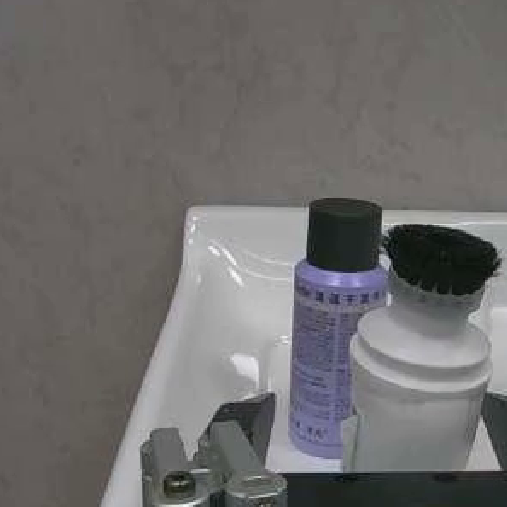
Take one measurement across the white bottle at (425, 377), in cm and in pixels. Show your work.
Real size: about 3.6 cm
Edges: (353, 370), (487, 384)
Apparent size = sqrt((487 - 353)^2 + (384 - 370)^2) = 135 px
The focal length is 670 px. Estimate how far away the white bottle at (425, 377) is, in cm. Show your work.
Distance = focal length * real size / apparent size = 670 * 3.6 / 135 = 17.9 cm
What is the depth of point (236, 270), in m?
0.45
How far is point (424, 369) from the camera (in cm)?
17.2
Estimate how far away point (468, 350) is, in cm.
17.6
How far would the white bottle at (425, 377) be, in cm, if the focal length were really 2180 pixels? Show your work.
Distance = focal length * real size / apparent size = 2180 * 3.6 / 135 = 58.1 cm
